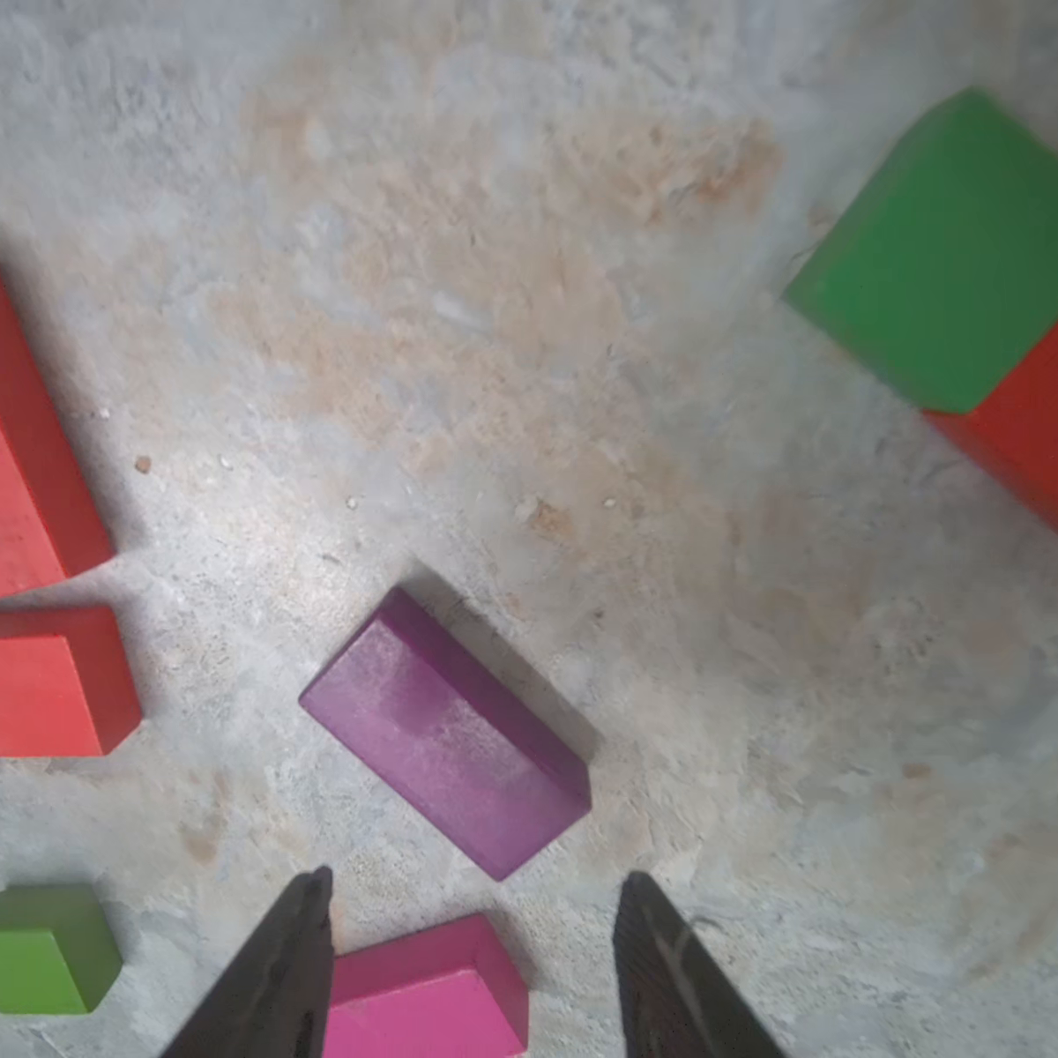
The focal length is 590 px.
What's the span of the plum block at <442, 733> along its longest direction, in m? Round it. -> 0.06
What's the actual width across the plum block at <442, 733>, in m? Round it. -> 0.03
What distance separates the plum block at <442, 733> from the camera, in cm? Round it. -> 13
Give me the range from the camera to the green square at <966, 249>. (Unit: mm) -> 87
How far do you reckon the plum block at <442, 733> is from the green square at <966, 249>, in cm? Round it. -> 12
